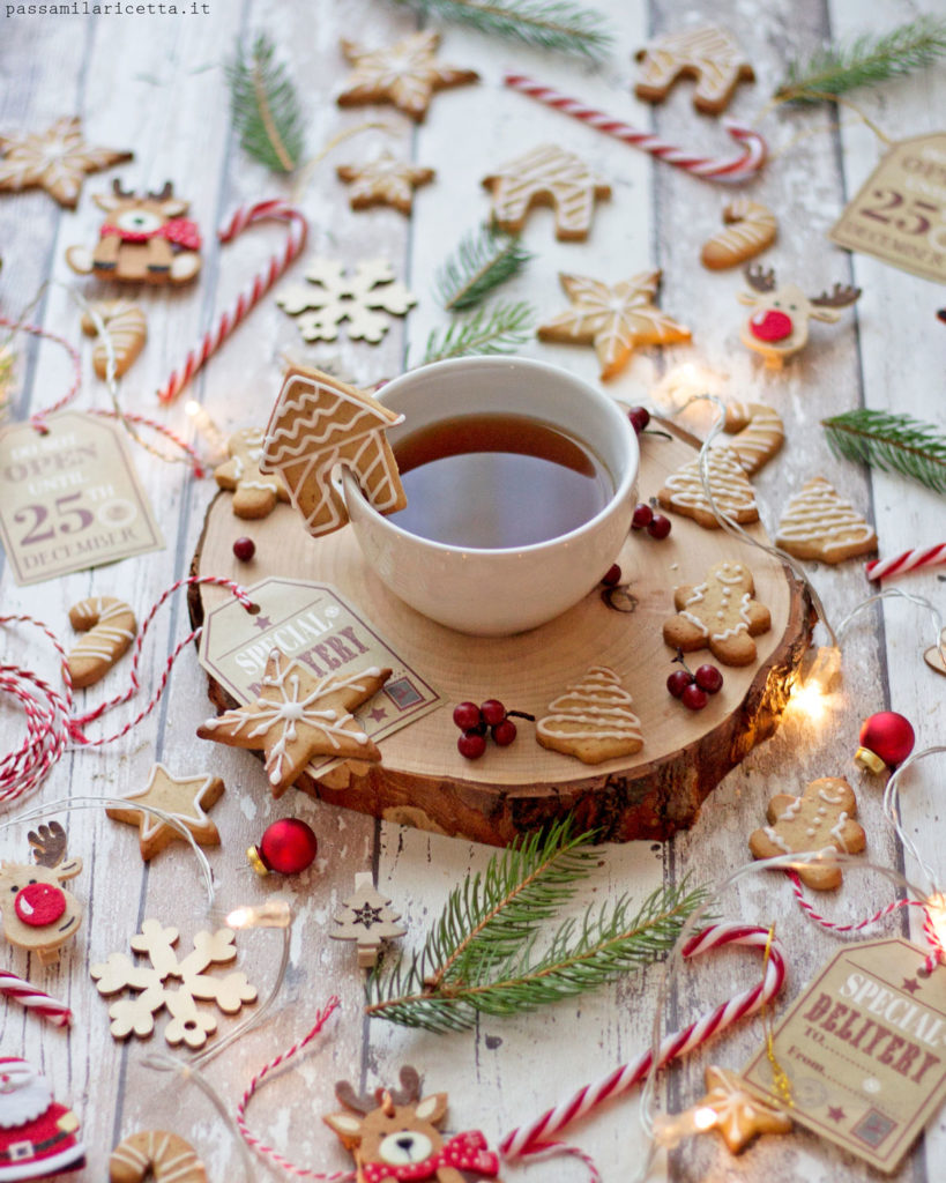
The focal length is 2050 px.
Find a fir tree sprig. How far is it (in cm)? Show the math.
Location: (509, 935)
Edge pixels: (367, 996), (701, 892)
Size in pixels = sqrt((701 - 367)^2 + (996 - 892)^2) = 350 px
Physical size ≈ 11.2 cm
Distance = focal length * physical size / size in pixels = 2050 * 11.2 / 350 = 65.6 cm
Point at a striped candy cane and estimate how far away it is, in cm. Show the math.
Location: (667, 1047)
Edge pixels: (508, 1161), (776, 943)
Size in pixels = sqrt((776 - 508)^2 + (1161 - 943)^2) = 345 px
Physical size ≈ 10.7 cm
Distance = focal length * physical size / size in pixels = 2050 * 10.7 / 345 = 63.6 cm
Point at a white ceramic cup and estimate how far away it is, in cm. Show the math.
Location: (500, 571)
Edge pixels: (460, 630), (545, 364)
Size in pixels = sqrt((545 - 460)^2 + (630 - 364)^2) = 279 px
Physical size ≈ 9.2 cm
Distance = focal length * physical size / size in pixels = 2050 * 9.2 / 279 = 67.6 cm
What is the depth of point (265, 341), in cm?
84.8
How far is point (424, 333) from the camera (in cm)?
84.2
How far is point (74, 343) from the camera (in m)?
0.844
